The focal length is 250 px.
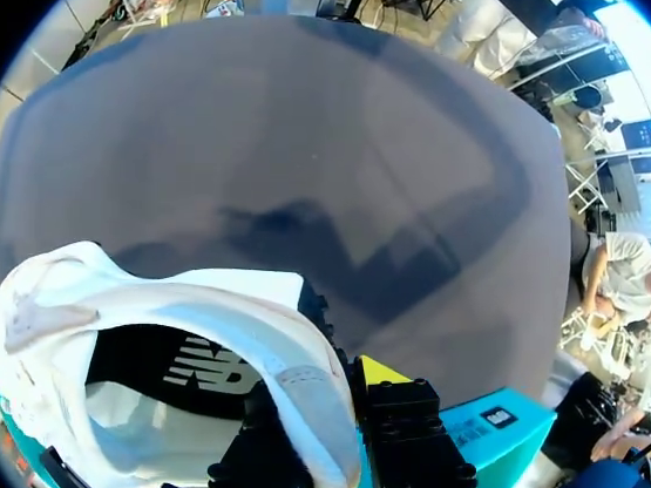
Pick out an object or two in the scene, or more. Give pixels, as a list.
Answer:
- dark insole [134,380]

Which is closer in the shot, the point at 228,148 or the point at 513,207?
the point at 228,148

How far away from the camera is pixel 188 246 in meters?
0.251

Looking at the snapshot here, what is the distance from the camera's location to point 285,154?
0.274 m

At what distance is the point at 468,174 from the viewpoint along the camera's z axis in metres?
0.323

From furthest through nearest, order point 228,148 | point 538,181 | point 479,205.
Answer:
1. point 538,181
2. point 479,205
3. point 228,148

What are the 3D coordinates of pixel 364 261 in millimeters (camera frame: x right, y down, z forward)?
(45, 20, 288)

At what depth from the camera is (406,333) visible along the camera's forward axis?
29.6 cm

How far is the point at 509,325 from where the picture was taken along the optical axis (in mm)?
338

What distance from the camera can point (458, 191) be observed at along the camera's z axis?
31.7 centimetres

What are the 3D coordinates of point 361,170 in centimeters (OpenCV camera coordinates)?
(4.3, -9.0, 29.1)

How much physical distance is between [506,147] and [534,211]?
0.140 metres

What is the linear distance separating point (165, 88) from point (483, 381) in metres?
0.695

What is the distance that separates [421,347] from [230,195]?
0.311 m

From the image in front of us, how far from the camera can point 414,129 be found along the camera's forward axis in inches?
12.10

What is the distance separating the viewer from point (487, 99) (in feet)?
1.126

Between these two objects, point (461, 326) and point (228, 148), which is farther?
point (461, 326)

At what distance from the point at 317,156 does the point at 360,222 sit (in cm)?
9.4
